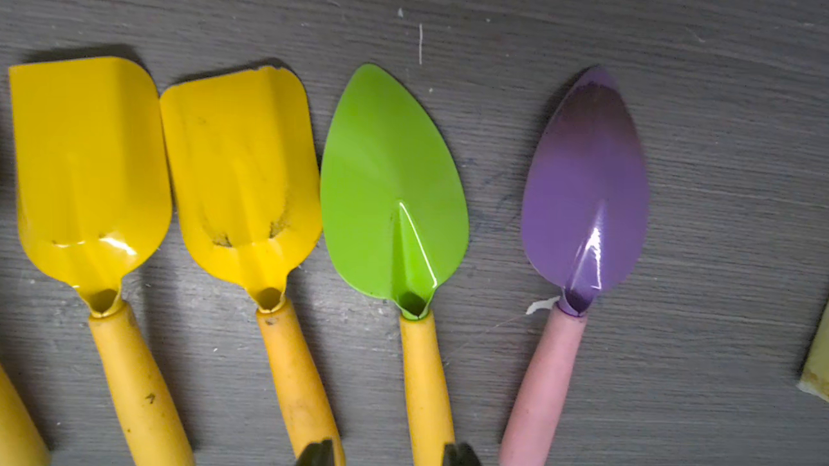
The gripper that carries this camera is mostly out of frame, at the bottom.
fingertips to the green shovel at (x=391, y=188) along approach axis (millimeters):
119
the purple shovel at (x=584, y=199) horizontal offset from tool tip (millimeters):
right 78
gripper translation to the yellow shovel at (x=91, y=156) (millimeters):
left 131, up 28, forward 108
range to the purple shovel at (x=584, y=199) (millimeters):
189
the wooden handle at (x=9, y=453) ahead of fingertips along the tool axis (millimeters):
73
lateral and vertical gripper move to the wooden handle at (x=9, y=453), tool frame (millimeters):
left 188, down 98
